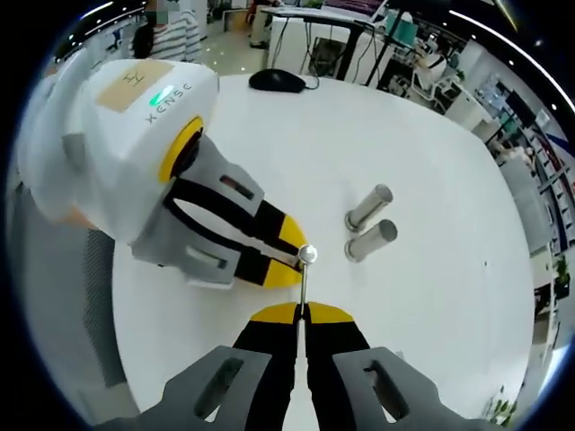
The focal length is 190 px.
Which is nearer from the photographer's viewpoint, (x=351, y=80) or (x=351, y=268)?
(x=351, y=268)

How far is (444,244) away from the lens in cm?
22.3

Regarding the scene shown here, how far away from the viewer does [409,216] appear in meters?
0.23

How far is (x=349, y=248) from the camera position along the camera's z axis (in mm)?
193

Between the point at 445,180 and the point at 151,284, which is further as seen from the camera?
the point at 445,180

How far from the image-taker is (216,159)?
0.11m

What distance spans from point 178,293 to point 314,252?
0.14 metres

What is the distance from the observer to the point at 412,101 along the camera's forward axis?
2.08 m

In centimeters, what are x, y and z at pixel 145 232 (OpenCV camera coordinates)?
(-7.5, 0.6, 7.3)

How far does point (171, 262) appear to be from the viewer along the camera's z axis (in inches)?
3.33

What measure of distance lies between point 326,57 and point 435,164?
233.9 cm

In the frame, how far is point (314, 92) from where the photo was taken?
1.059 feet

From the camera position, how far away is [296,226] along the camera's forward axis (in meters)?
0.15

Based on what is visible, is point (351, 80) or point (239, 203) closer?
point (239, 203)

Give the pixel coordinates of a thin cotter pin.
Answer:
(304, 285)

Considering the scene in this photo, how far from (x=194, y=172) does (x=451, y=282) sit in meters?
0.33

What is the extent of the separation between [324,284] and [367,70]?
202.5cm

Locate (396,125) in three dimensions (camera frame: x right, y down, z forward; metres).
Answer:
(0.210, -0.199, 0.327)

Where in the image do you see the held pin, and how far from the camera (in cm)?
[307, 255], 13.1 cm
